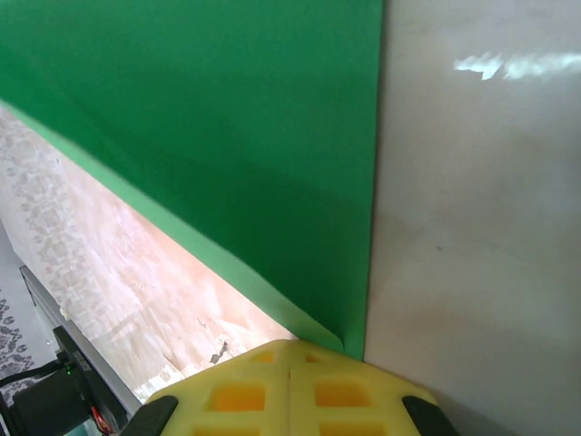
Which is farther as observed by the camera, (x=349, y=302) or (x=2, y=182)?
(x=2, y=182)

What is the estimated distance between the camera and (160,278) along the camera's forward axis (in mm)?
141

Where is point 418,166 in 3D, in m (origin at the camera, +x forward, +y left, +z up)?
(0.052, -0.019, 0.008)

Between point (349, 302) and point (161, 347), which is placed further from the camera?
point (161, 347)

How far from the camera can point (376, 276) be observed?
2.52 inches

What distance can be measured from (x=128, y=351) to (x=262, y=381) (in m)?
0.191

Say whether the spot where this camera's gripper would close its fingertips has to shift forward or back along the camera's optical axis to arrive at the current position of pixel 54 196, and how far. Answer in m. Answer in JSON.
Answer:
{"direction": "forward", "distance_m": 0.136}

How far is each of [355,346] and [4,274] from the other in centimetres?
68.7

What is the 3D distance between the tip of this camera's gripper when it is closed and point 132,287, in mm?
111

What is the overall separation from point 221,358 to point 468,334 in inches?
3.61

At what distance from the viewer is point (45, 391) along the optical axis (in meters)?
0.344

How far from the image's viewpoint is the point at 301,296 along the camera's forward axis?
0.074m

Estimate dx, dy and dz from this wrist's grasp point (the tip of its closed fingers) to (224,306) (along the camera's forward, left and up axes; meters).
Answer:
(0.017, 0.021, 0.009)

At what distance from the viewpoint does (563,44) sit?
0.121 feet

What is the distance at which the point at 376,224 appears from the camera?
0.060 meters

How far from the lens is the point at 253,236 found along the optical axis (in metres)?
0.071

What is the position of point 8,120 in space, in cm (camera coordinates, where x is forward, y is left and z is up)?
(25.2, 20.1, 7.2)

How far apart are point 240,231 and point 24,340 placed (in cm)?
73.2

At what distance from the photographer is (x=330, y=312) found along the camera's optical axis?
73 mm

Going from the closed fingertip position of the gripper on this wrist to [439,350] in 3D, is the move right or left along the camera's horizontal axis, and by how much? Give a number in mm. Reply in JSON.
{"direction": "right", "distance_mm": 24}

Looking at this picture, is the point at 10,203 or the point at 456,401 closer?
the point at 456,401

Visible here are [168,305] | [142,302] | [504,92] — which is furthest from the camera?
[142,302]

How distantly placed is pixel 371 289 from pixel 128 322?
17.6cm

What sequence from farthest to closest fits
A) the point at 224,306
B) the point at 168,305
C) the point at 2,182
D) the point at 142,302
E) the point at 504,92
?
the point at 2,182
the point at 142,302
the point at 168,305
the point at 224,306
the point at 504,92

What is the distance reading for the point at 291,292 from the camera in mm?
74

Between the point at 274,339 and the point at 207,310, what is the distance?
3.3 cm

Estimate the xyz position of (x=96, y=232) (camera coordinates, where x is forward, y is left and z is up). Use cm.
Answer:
(18.5, 10.1, -0.6)
